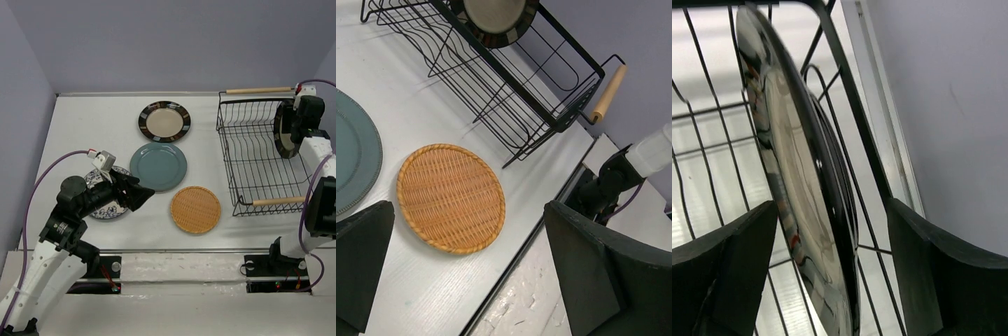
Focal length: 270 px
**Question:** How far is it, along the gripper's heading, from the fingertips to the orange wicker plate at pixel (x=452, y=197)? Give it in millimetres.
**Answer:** 152 mm

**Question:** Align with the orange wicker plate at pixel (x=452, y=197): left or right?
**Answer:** left

